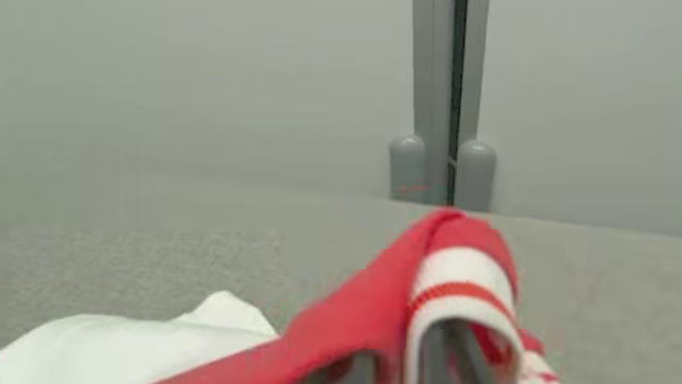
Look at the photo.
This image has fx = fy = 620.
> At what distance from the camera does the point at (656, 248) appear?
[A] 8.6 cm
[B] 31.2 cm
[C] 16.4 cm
[B] 31.2 cm
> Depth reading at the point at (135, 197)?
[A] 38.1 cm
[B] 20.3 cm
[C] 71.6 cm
[A] 38.1 cm
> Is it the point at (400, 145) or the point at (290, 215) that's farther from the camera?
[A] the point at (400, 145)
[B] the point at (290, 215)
[A] the point at (400, 145)
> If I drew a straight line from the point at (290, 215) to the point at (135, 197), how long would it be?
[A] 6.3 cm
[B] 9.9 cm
[B] 9.9 cm
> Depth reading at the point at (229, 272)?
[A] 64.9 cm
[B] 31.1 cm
[B] 31.1 cm
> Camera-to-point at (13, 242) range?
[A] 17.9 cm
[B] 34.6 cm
[B] 34.6 cm
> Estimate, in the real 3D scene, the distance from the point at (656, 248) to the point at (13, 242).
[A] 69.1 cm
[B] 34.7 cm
[B] 34.7 cm
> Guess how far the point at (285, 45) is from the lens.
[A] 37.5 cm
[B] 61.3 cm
[B] 61.3 cm
